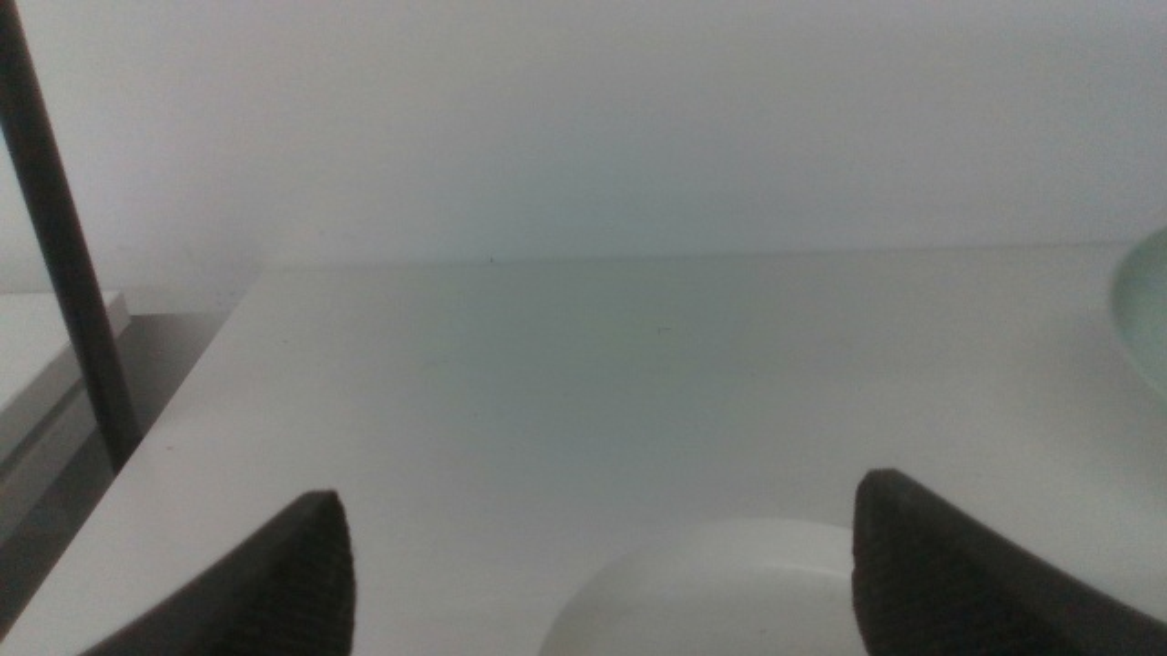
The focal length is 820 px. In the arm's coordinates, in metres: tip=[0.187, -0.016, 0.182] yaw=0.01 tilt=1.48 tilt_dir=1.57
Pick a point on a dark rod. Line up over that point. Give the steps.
Dark rod: at (22, 102)
Where the gripper would land: below the image
Gap right in the image ≈ -0.260 m
Gap up in the image ≈ 0.298 m
Image right, in the arm's axes = (cos(yaw), sin(yaw)) = (cos(0.01), sin(0.01)) = (1.000, 0.010)
Image up, in the arm's axes = (-sin(yaw), cos(yaw)) = (-0.010, 1.000)
Move = gap right × image right + gap up × image up = -0.260 × (1.000, 0.010) + 0.298 × (-0.010, 1.000) = (-0.263, 0.295) m
Target = tip + move = (0.187, -0.016) + (-0.263, 0.295) = (-0.076, 0.279) m
Distance to move = √((-0.263)² + 0.295²) = 0.395 m
Lined up before moving (within 0.02 m)? 0.395 ≥ 0.02, so no
